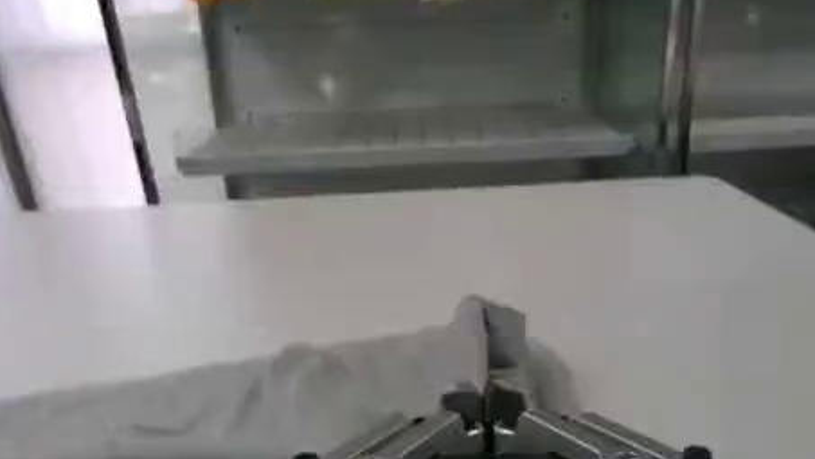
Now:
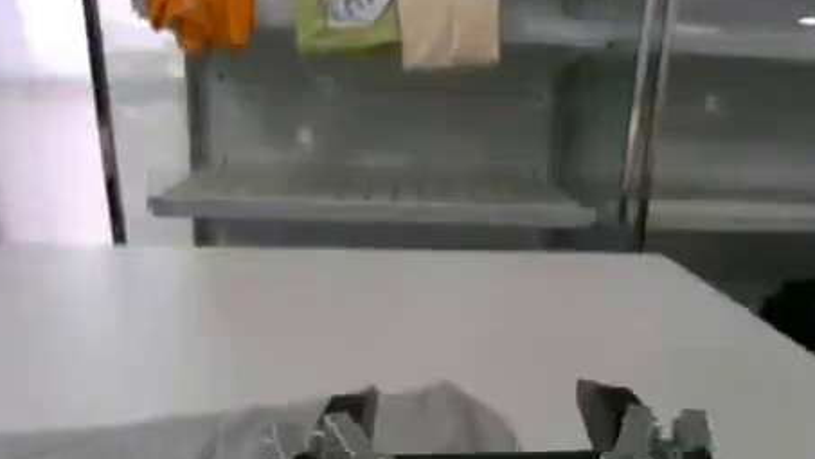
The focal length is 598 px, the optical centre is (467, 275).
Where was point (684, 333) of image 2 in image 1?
[742, 255]
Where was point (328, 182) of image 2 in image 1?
[354, 128]
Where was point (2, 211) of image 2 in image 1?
[40, 182]
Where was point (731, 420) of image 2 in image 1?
[802, 343]
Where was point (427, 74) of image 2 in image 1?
[447, 4]
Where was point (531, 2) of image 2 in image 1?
out of view
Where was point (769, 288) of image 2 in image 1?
out of view
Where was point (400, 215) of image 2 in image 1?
[430, 156]
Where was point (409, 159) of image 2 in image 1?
[435, 98]
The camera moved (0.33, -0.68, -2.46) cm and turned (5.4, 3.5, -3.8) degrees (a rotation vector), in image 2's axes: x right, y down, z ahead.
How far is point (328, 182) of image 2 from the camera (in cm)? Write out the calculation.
Same point in image 1: (354, 128)
Lens distortion: small
Without the rotation = (354, 128) rotated by (-5.4, -3.5, 3.8) degrees = (326, 177)
Parallax in y = 177 - 182 = -5 px, too small to triangulate
Depth ≈ 133.8 cm
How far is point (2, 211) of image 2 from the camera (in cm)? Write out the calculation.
Same point in image 1: (40, 182)
Lens distortion: small
Without the rotation = (40, 182) rotated by (-5.4, -3.5, 3.8) degrees = (-6, 206)
Parallax in x = -6 - 2 = -8 px, too small to triangulate
Depth ≈ 171.7 cm
